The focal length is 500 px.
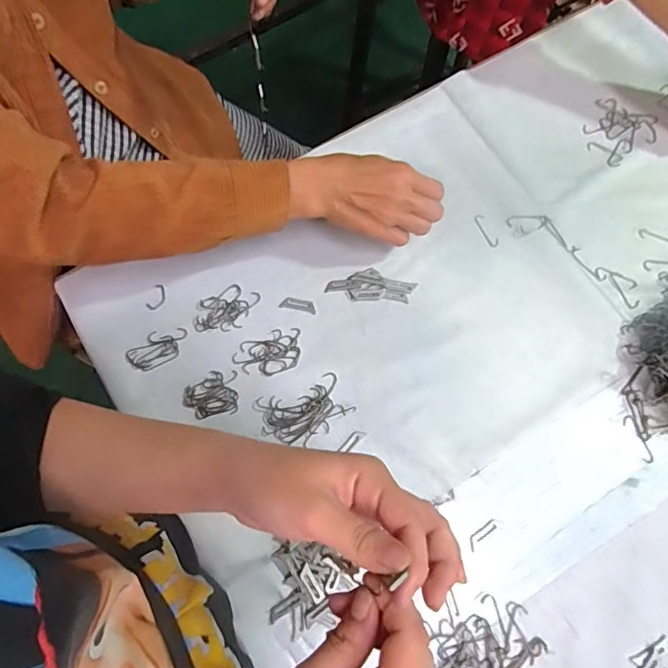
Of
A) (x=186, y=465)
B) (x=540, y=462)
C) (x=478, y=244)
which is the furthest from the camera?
(x=478, y=244)

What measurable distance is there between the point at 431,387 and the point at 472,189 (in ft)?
0.753

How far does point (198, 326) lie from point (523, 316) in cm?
31.9

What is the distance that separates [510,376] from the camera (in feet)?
1.575

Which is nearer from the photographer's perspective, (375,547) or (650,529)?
(375,547)

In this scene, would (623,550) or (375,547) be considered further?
(623,550)

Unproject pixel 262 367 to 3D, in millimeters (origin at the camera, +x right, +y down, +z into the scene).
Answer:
(-68, 31, 475)

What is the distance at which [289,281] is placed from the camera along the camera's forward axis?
1.652 ft

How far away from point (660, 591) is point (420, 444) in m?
0.232

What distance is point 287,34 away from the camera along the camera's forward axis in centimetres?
165.1

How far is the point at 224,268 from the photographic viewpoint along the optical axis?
507 mm

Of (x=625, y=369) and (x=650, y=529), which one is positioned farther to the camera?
(x=625, y=369)

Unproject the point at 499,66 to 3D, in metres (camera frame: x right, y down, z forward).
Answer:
(0.197, -0.318, 0.597)

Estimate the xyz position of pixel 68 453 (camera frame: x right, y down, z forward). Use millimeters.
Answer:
(-144, 65, 272)

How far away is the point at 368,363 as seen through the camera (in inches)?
18.86

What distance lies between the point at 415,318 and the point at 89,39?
425 millimetres

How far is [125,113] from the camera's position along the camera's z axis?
0.534 meters

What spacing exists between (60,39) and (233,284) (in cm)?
26.4

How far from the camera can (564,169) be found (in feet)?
1.834

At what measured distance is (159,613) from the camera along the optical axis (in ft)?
1.058

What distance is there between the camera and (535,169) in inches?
21.93

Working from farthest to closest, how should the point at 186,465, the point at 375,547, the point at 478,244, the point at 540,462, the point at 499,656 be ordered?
the point at 478,244 > the point at 540,462 > the point at 499,656 > the point at 186,465 > the point at 375,547

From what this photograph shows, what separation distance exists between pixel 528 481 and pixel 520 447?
3.0cm
